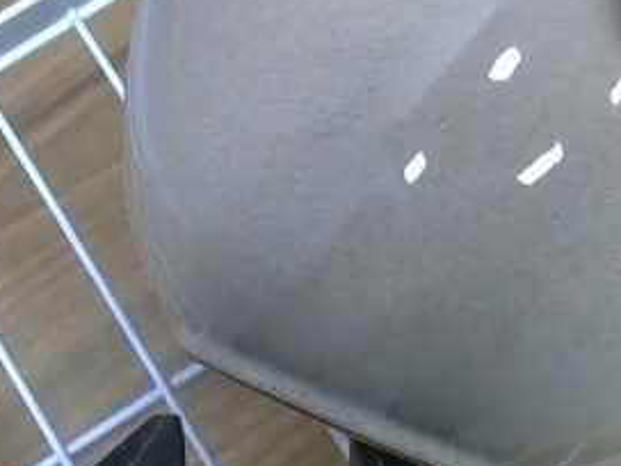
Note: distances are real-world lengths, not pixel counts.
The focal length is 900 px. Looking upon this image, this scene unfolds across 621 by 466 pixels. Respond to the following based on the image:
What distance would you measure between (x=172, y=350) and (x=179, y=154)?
141mm

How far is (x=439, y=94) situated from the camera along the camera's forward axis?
9.8 cm

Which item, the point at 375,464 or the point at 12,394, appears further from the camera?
the point at 12,394

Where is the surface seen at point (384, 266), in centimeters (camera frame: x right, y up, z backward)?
(0.8, -0.4, -10.3)

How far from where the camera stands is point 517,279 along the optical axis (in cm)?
10.1

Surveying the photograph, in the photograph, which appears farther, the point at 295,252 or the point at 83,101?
the point at 83,101

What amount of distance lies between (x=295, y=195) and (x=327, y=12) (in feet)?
0.07

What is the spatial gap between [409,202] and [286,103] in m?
0.02

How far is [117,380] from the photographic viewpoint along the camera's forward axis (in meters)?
0.24

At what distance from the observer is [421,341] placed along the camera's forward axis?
0.346 feet

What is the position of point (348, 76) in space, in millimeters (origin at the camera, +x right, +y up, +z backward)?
(4, 17, -100)

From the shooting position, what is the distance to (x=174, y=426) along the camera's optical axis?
0.462 feet

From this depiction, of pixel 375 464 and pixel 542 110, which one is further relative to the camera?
pixel 375 464

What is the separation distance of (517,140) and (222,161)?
33 millimetres

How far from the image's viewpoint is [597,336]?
0.10 m

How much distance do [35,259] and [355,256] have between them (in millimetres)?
164

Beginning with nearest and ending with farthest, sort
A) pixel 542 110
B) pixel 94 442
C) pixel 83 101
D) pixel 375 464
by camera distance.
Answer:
pixel 542 110 < pixel 375 464 < pixel 94 442 < pixel 83 101

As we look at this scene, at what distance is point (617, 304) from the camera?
0.10 m

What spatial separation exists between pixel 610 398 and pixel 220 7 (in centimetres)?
6.5

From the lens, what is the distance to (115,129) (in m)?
0.25

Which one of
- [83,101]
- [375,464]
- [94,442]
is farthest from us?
[83,101]

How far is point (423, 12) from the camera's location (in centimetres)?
9.7

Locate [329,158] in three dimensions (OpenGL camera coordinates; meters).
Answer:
(0.002, 0.008, -0.102)
